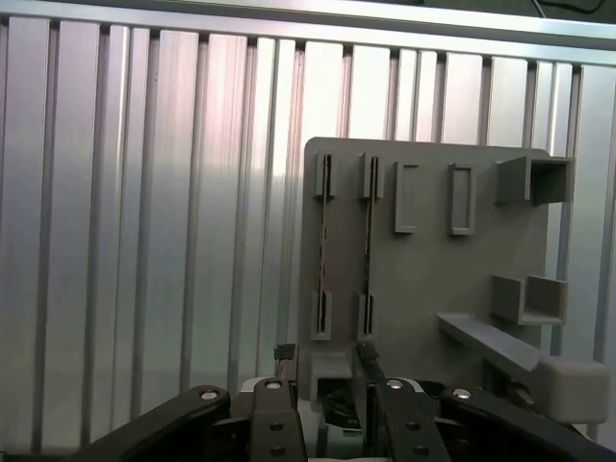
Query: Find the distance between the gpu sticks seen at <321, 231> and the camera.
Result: 30.3 cm
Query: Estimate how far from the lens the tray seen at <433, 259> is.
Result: 31.2 cm
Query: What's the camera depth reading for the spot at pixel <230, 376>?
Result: 31.7 cm
